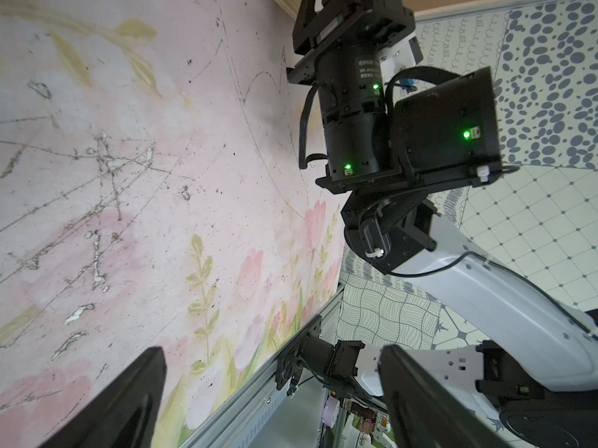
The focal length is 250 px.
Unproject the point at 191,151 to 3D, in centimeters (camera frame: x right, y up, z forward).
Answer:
(-9.4, 5.9, 21.0)

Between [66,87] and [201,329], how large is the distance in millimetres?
229

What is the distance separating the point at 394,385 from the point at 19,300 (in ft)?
0.633

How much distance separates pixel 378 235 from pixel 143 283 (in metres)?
0.201

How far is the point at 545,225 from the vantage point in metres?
0.619

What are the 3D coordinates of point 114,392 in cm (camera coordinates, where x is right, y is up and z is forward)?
(-5.2, -4.5, 6.7)

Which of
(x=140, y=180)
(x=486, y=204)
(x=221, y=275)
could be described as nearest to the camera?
(x=140, y=180)

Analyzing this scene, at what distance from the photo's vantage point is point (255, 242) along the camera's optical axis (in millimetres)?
329

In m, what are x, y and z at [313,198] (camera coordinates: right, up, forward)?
(0.023, 0.045, 0.470)

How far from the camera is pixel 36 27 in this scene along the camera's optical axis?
0.364ft

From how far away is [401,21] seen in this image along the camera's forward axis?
0.202 meters

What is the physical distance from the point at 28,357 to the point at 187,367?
14.8cm

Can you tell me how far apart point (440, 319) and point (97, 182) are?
812 millimetres

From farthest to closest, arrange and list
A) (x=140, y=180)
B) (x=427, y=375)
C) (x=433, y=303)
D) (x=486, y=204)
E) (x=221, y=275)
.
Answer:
1. (x=433, y=303)
2. (x=486, y=204)
3. (x=221, y=275)
4. (x=140, y=180)
5. (x=427, y=375)

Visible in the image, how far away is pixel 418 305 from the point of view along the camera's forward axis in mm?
750

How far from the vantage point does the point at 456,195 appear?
2.263 ft

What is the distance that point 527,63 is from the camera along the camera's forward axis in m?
0.616

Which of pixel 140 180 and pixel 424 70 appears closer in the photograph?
pixel 140 180

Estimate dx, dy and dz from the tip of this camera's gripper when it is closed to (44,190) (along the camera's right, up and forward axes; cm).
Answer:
(-13.3, 6.6, 3.0)

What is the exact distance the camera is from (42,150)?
122mm

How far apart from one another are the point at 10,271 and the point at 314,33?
0.859 ft

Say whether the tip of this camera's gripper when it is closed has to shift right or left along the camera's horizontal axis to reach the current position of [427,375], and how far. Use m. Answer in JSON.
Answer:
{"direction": "right", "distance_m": 0.049}

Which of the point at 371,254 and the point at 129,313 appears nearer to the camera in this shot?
the point at 129,313

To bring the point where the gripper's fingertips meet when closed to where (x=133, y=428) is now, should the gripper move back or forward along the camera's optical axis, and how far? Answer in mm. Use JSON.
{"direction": "back", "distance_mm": 21}

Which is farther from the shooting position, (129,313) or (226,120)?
(226,120)

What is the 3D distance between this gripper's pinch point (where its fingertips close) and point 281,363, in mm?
415

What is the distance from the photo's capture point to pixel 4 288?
4.70 inches
